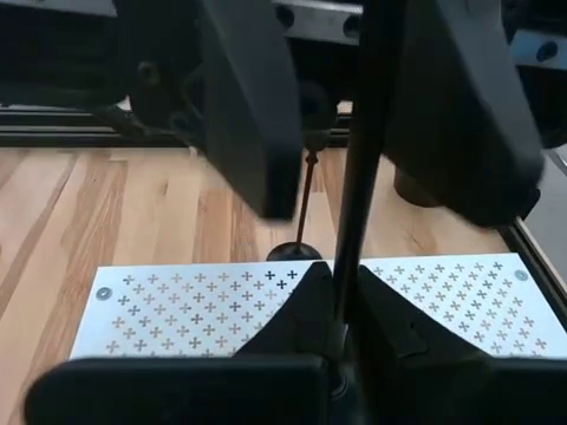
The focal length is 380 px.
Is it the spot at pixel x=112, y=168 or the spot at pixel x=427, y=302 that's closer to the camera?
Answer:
spot at pixel x=427, y=302
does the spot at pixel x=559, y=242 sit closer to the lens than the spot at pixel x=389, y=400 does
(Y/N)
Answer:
N.
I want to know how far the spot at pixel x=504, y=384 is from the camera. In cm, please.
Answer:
3.4
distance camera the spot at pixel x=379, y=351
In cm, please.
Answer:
6.6
